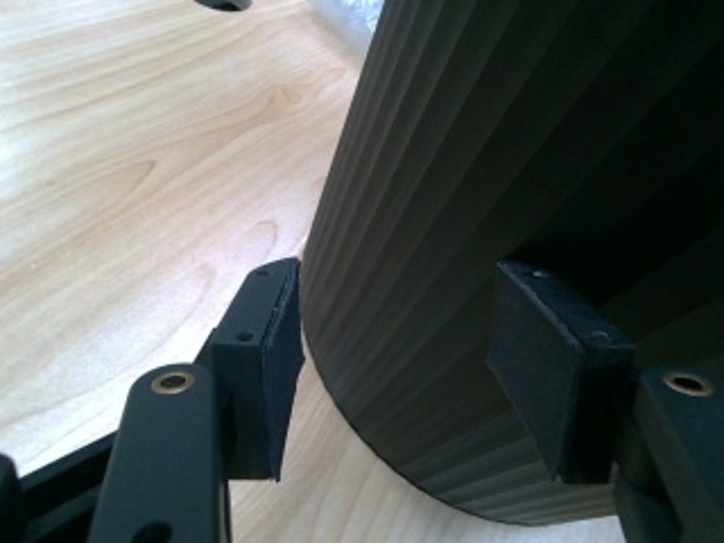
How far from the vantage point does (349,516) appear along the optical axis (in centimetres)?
17.8

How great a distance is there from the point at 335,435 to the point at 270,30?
10.93 inches

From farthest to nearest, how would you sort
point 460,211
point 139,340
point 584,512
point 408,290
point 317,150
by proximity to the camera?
1. point 317,150
2. point 139,340
3. point 584,512
4. point 408,290
5. point 460,211

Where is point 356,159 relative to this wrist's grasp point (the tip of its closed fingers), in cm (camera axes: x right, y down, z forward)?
(-1.0, -4.1, 3.2)

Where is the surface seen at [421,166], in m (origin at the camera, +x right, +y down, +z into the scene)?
(0.012, -0.022, 0.102)

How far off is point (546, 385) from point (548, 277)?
0.020 metres

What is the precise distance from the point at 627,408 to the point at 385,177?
0.075 meters

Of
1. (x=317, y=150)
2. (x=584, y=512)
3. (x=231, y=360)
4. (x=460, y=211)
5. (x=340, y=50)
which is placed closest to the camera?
(x=231, y=360)

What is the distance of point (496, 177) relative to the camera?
0.088 m

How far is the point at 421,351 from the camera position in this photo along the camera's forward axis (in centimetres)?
14.1

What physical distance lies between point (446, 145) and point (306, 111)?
0.738 ft

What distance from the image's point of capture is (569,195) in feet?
0.265

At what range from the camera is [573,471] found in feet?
0.248

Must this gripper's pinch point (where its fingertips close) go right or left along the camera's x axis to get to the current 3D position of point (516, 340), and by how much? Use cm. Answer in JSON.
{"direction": "right", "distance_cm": 2.0}

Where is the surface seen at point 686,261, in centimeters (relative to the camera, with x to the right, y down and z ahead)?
(4.9, -0.2, 7.4)

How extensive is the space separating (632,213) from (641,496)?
1.60 inches

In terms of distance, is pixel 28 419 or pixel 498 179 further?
pixel 28 419

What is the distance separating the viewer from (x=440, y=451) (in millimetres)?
168

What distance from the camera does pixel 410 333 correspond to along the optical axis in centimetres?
14.1

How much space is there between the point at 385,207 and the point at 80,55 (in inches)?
9.18

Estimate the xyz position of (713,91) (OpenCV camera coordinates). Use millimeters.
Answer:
(45, -23, 63)

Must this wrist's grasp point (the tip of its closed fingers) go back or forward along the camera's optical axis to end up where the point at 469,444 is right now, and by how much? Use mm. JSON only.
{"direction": "forward", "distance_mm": 39}

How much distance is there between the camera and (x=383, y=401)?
17.4 cm

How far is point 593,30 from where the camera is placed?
0.068 metres

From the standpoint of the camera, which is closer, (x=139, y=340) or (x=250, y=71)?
(x=139, y=340)

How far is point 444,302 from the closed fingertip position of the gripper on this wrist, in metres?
0.012

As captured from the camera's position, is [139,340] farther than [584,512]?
Yes
